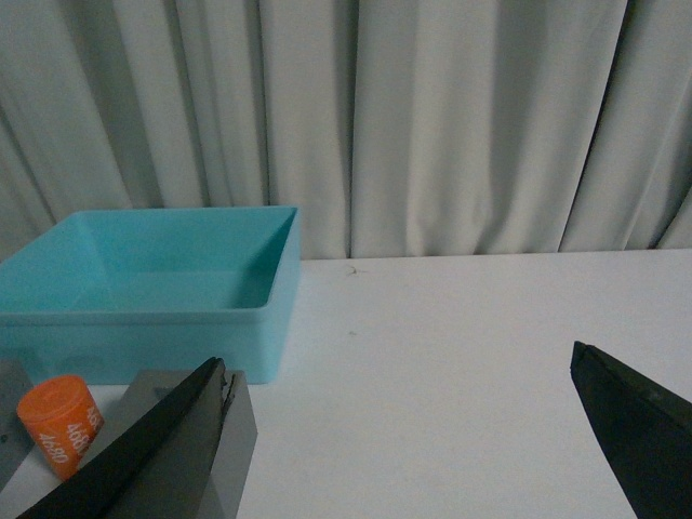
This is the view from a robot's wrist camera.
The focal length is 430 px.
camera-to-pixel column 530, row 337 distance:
51cm
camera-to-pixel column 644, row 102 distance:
55cm
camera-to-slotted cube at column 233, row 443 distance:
33cm
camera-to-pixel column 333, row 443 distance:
39cm
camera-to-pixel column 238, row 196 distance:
60cm
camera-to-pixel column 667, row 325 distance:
52cm
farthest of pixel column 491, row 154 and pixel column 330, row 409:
pixel column 491, row 154
